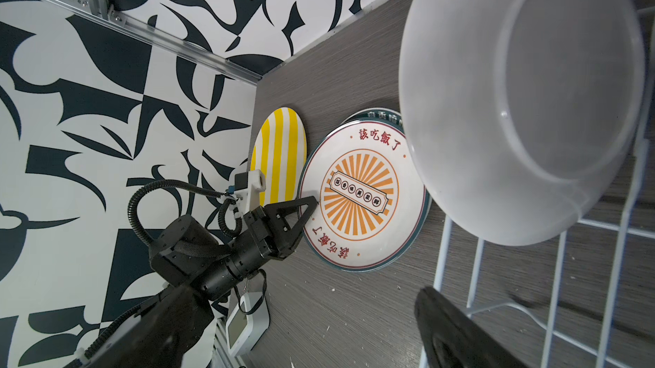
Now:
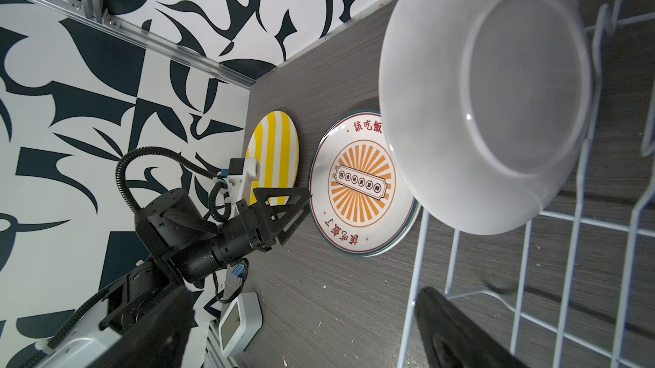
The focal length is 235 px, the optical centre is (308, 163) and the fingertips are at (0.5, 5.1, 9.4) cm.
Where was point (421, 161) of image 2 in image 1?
[444, 164]
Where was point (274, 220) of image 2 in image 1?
[286, 231]
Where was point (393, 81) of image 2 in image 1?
[415, 73]
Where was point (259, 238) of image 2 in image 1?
[270, 248]
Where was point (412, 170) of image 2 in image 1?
[434, 177]
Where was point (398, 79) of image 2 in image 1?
[421, 71]
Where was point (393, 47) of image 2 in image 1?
[415, 34]
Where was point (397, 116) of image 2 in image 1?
[418, 113]
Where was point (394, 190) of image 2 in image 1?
[396, 204]
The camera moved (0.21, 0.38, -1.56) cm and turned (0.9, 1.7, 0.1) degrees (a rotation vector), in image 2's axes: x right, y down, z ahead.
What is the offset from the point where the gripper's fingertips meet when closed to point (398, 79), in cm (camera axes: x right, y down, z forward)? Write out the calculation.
In image 1: (421, 71)
Lens distortion: small
Corrected for the turn = (421, 71) rotated by (-0.9, -1.7, -0.1) degrees = (412, 76)
Disparity in x = 412 − 398 = 14 px
Pixels from centre = 412 − 308 = 104 px
Depth = (focal length × move right − pixels from centre × move ahead) / disparity = (235 × 0.21 − 104 × (-1.56)) / 14 = (49.35 − (-162.24)) / 14 = 211.59 / 14 = 15.1 cm
Right of the camera ≈ 5.8 cm
Down from the camera ≈ -5.1 cm
Offset = (right, down, depth) − fingertips = (5.8, -5.1, 15.1) − (0.5, 5.1, 9.4) = (5.3, -10.2, 5.7) cm
Between the fingers? no
